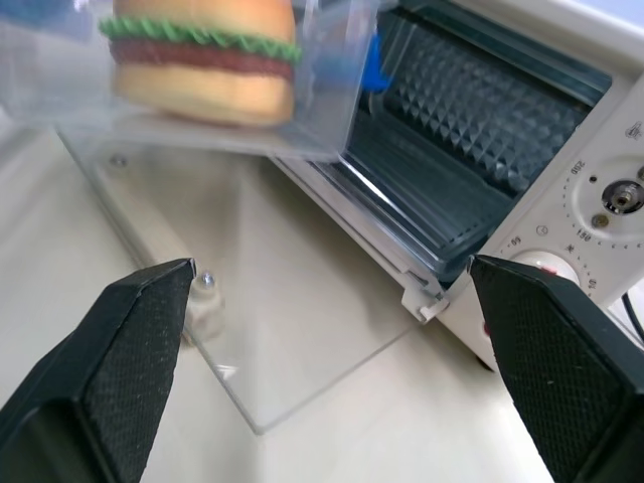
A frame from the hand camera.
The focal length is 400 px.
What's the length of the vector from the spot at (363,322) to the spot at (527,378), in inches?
7.9
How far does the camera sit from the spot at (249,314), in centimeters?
25.1
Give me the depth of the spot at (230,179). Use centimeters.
34.6
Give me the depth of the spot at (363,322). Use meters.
0.274
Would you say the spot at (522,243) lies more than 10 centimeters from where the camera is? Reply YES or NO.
YES
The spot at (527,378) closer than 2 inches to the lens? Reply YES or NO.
NO
